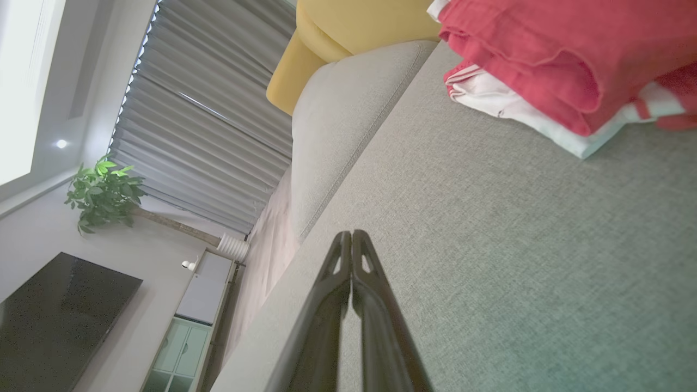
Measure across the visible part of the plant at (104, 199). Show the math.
Physical size ~ 69.0 cm
Edges: (98, 160), (109, 223)
Size in the image = sqrt((109 - 98)**2 + (223 - 160)**2) = 64 px
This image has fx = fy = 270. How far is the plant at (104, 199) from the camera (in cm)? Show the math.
Depth = focal length * physical size / size in the image = 270 * 69.0 / 64 = 291.1 cm
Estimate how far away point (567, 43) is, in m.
0.109
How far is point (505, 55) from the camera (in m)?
0.128
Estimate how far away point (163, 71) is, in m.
3.003
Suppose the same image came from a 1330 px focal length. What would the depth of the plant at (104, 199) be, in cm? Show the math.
Depth = focal length * physical size / size in the image = 1330 * 69.0 / 64 = 1433.9 cm
